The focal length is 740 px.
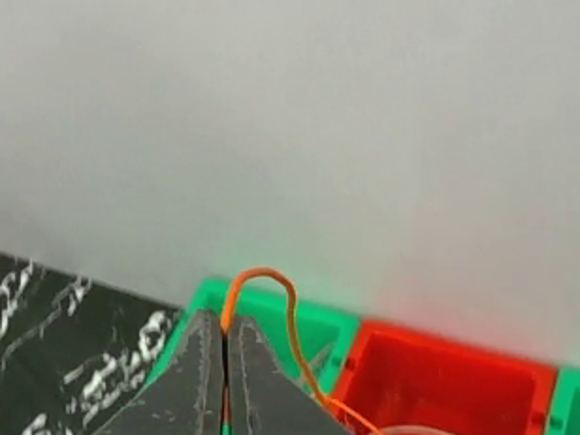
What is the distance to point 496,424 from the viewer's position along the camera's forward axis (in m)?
0.494

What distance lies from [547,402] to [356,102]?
0.211 m

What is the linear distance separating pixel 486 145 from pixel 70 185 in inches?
12.19

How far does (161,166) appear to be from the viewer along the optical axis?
1.478 ft

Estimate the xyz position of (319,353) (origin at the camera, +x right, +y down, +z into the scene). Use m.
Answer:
(0.019, 0.091, 0.496)

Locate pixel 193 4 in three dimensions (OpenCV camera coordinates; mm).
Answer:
(-44, -96, 332)

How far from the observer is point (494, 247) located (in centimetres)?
38.3

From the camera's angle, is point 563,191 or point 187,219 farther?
point 187,219

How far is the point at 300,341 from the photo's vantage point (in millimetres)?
508

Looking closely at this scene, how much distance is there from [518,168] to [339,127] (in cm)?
8.3

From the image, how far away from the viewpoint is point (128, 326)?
615 mm

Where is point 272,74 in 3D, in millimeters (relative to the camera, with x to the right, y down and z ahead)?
(-9, -67, 347)

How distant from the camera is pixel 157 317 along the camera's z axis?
2.018 ft

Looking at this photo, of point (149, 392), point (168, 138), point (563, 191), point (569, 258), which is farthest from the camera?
point (168, 138)

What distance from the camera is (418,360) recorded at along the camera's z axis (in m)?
0.478

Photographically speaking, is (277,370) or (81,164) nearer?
(277,370)

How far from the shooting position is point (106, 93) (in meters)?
0.413

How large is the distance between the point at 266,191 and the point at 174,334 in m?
0.197

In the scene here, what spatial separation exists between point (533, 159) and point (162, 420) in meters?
0.269

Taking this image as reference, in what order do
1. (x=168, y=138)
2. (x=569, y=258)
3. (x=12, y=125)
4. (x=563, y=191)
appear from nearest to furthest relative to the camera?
(x=563, y=191) < (x=569, y=258) < (x=168, y=138) < (x=12, y=125)

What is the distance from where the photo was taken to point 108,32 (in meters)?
0.370

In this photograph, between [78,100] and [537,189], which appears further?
[78,100]

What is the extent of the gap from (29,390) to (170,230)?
0.203 meters
